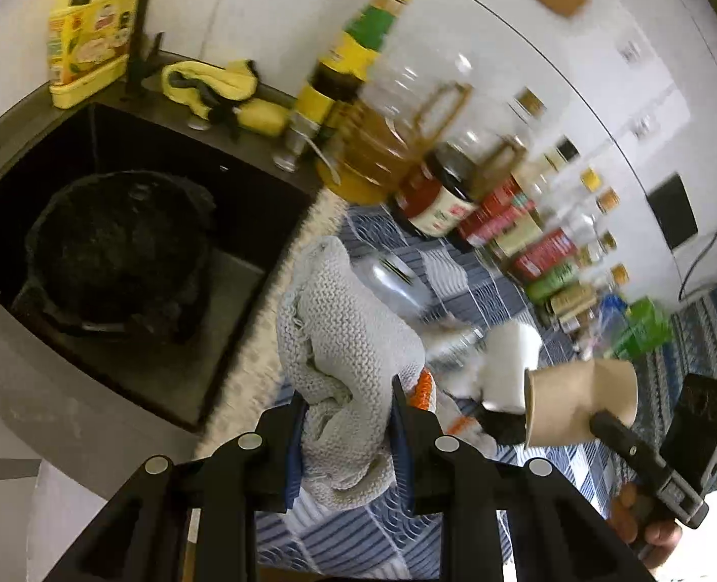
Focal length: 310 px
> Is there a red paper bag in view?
no
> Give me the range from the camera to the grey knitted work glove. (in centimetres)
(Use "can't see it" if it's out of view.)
8.8 cm
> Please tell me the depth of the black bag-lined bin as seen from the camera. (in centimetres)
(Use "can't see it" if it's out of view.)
36.3 cm
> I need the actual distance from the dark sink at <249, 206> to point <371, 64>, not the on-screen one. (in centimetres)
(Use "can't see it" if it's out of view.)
24.7 cm
